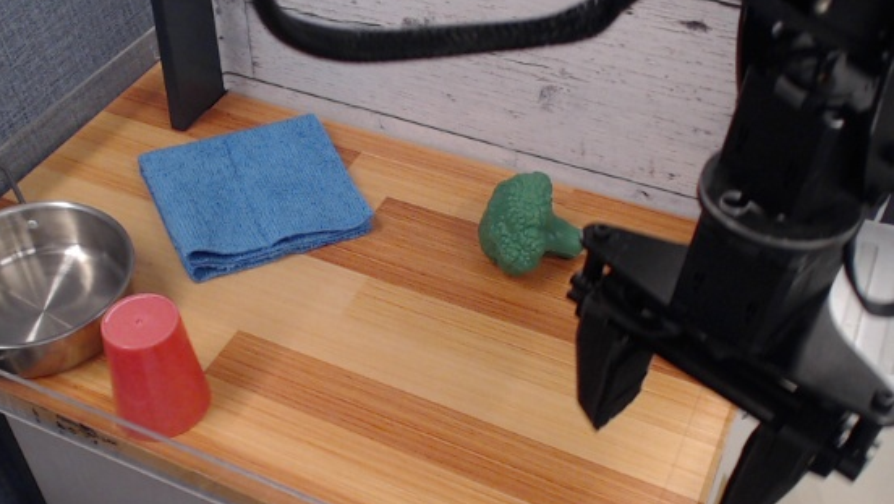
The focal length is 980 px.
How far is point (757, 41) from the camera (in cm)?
23.7
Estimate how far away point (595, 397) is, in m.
0.33
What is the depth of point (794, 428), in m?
0.27
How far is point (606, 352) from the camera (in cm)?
30.9
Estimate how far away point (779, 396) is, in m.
0.28
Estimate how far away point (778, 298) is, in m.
0.26
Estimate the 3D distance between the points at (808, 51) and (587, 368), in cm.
12.3
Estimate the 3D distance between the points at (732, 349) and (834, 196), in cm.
5.4
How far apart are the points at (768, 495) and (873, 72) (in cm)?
12.5
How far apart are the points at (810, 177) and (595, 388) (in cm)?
11.4
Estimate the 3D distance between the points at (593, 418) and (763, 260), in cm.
9.9
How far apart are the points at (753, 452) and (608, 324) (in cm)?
5.6
